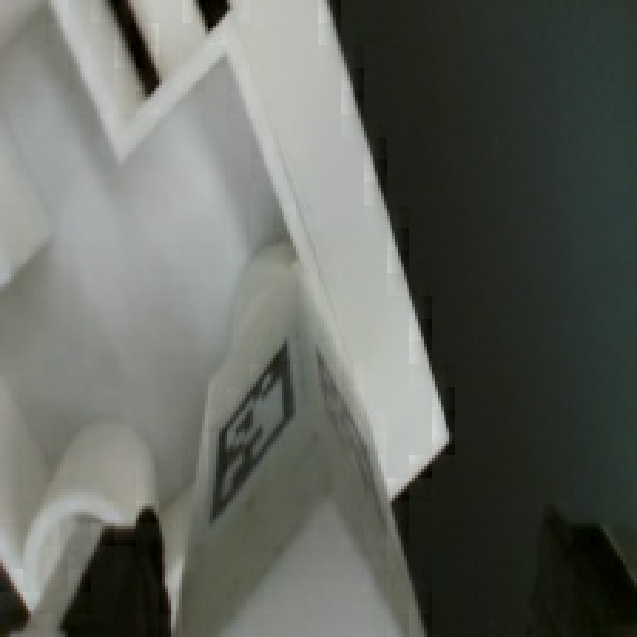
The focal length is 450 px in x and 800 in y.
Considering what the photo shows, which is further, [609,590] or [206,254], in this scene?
[206,254]

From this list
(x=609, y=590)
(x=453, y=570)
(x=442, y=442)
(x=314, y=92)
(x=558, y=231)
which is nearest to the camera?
(x=609, y=590)

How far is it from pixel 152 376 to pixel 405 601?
0.103 meters

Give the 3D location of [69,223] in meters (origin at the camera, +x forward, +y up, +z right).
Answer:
(0.139, 0.016, -0.078)

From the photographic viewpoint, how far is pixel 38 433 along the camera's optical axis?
0.150m

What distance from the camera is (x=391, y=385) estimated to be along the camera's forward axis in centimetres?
13.4

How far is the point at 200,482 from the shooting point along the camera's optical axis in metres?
0.099

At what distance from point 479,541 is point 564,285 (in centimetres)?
6.6

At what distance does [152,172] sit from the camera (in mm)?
140

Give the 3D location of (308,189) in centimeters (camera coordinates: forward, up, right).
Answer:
(12.0, 1.9, -0.4)

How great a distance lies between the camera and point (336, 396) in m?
0.097

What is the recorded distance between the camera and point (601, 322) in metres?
0.173

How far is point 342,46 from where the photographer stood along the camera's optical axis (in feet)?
0.467

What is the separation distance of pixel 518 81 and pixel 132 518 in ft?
0.482

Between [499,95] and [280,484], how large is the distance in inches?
4.60

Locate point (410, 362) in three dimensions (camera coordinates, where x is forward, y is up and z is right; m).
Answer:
(0.133, -0.008, 0.026)

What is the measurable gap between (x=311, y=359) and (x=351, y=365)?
41 mm

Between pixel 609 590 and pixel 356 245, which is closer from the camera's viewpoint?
pixel 609 590

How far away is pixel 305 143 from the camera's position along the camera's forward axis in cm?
11.8

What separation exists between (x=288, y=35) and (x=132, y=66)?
51 mm

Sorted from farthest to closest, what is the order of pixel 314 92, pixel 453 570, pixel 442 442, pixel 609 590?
pixel 453 570 → pixel 442 442 → pixel 314 92 → pixel 609 590

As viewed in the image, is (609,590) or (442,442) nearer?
(609,590)

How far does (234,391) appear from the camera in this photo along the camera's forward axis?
110 millimetres
